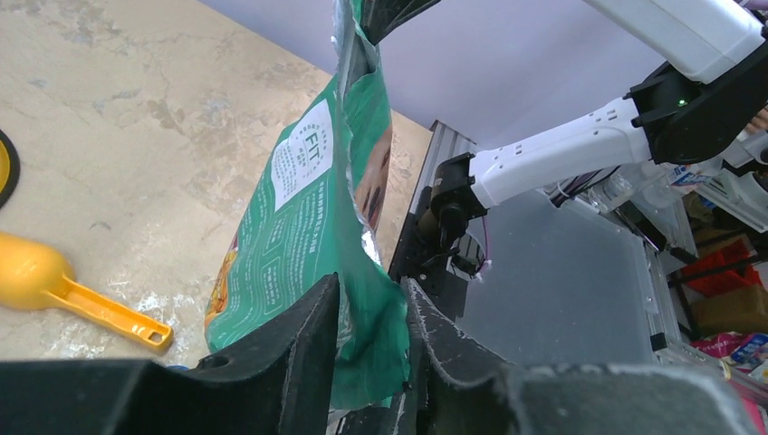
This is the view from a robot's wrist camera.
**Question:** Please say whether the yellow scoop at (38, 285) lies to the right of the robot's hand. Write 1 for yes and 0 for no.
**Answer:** 0

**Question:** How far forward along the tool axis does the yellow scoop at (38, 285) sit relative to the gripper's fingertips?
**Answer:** Still 11.3cm.

